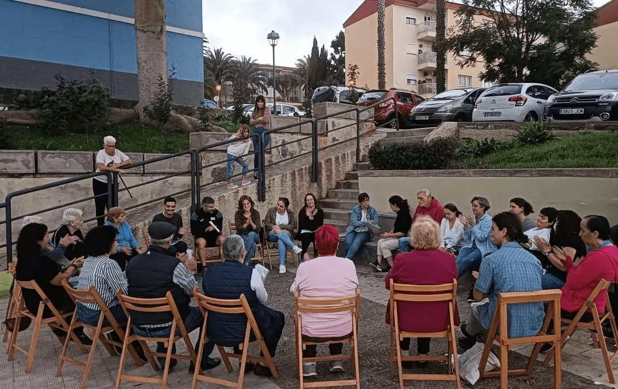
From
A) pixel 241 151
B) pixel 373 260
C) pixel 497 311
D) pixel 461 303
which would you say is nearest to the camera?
pixel 497 311

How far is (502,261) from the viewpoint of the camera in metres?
3.62

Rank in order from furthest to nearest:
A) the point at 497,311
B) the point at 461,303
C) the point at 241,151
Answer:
1. the point at 241,151
2. the point at 461,303
3. the point at 497,311

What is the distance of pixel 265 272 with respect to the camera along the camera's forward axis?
3967mm

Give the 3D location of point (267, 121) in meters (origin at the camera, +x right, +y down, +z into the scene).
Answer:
(-0.83, -1.47, 9.70)

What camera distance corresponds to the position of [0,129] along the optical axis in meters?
8.43

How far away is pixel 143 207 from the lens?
29.4 feet

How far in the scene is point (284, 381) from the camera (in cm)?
378

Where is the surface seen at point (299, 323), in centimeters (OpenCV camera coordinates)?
(-7, 95, 356)

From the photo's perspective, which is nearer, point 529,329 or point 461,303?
point 529,329

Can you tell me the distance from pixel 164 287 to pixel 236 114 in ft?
33.7

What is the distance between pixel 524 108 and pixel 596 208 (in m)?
6.12

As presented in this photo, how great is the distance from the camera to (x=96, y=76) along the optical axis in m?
13.8

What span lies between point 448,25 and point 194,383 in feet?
131

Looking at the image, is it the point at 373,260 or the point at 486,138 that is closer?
the point at 373,260

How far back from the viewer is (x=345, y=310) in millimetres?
3539

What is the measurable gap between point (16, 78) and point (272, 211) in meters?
8.65

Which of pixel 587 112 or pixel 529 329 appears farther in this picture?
pixel 587 112

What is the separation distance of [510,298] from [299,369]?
4.96ft

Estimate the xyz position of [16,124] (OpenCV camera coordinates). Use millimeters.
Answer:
(-5785, -1389, 9570)

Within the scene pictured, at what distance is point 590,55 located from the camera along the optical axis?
84.8 feet

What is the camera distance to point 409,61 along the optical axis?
3856 cm

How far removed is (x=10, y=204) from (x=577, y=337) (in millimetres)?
7065
